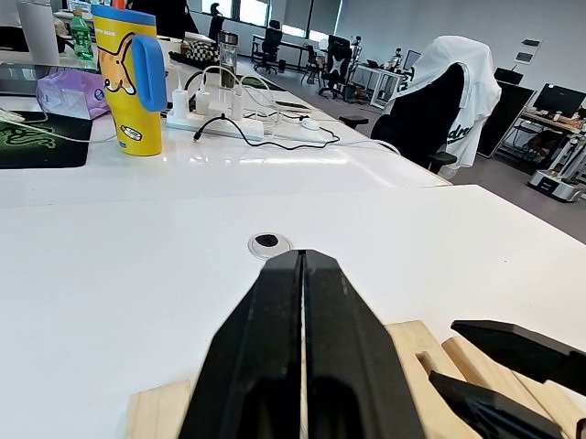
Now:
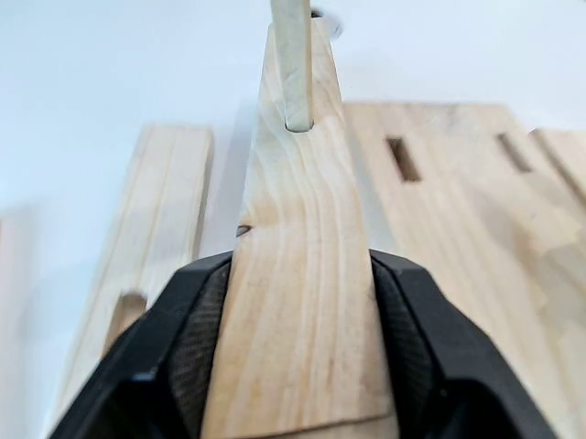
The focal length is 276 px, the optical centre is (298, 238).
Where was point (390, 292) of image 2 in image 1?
on the gripper
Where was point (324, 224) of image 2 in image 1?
out of view
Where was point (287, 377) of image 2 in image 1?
out of view
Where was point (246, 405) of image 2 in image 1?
out of view
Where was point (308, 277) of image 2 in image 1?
out of view
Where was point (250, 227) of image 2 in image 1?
out of view
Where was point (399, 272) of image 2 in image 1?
on the gripper
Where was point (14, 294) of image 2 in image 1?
out of view
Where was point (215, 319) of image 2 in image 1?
on the gripper
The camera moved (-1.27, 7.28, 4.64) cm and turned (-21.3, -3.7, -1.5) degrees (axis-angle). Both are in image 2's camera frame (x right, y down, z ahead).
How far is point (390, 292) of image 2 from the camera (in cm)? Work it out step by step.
In image 1: it moves with the camera, so can't triangulate
Depth: about 7.1 cm
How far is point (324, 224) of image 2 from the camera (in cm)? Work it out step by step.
In image 1: out of view, so can't triangulate
Depth: about 9.4 cm
